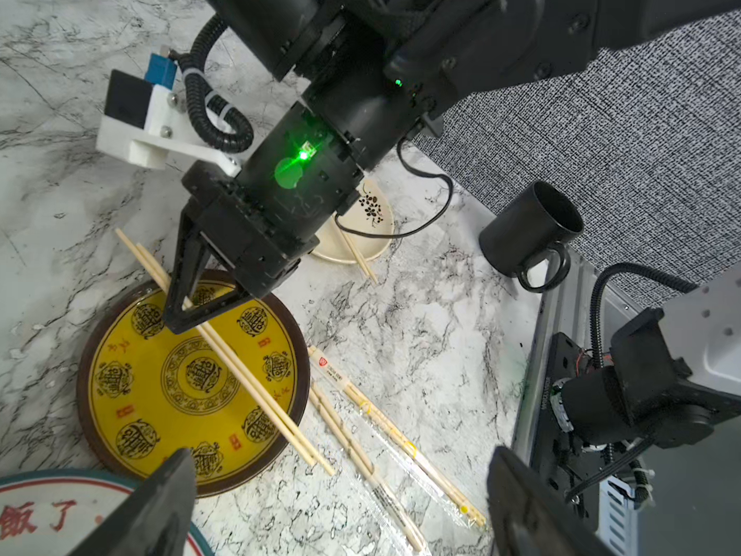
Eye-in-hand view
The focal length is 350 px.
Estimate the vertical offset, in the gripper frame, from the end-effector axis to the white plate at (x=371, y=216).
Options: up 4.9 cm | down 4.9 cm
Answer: down 4.9 cm
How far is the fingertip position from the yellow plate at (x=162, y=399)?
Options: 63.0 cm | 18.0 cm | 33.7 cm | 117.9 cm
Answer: 18.0 cm
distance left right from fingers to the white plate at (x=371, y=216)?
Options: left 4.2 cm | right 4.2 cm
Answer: right 4.2 cm
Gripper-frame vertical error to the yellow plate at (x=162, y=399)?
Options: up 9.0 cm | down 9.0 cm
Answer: down 9.0 cm
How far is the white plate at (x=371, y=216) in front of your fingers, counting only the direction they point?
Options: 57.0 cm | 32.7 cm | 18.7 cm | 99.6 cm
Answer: 32.7 cm
